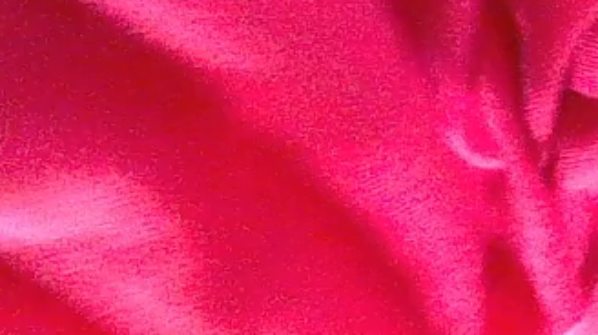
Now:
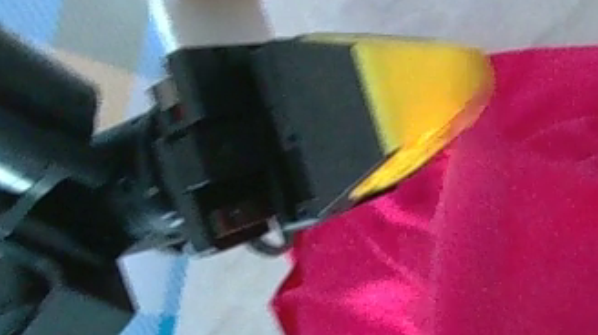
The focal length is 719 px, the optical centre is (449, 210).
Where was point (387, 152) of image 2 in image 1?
out of view
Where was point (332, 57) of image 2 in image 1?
moved
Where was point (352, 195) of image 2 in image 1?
out of view
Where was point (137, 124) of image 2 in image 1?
out of view
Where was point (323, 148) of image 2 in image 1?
out of view
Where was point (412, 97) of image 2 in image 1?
out of view
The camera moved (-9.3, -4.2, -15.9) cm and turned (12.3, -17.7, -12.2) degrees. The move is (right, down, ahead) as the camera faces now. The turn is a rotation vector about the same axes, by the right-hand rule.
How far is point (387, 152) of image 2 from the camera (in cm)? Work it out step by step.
Same point in image 1: out of view, so can't triangulate
Depth by eye ≈ 22.0 cm
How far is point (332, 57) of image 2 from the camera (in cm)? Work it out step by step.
Same point in image 1: it moved, so can't triangulate
Depth by eye ≈ 22.1 cm
